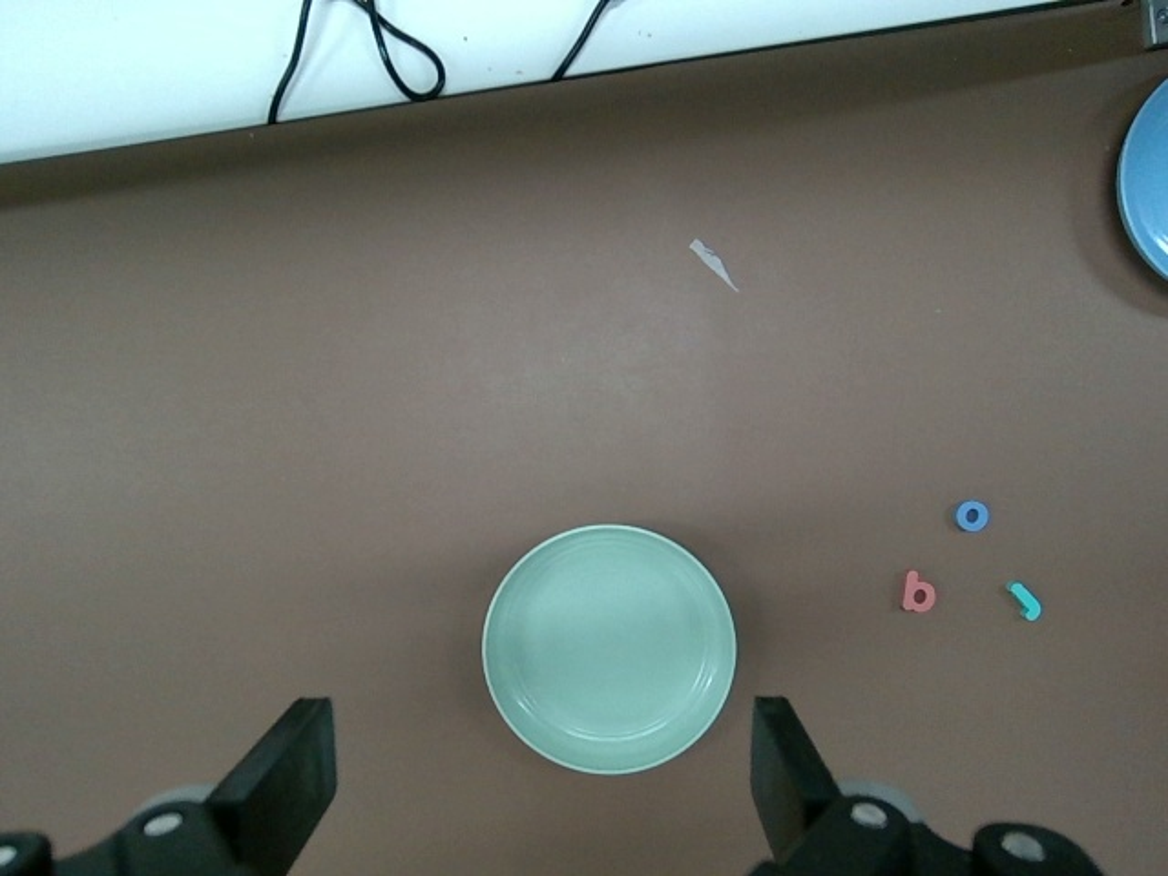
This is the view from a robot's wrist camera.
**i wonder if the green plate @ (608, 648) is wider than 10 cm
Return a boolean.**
True

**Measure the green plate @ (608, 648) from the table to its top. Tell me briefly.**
The green plate @ (608, 648) rises 2.0 cm from the table.

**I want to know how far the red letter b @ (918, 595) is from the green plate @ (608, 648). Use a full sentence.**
The direct distance between the red letter b @ (918, 595) and the green plate @ (608, 648) works out to 25.4 cm.

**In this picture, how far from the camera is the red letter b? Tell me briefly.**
The depth of the red letter b is 56.9 cm.

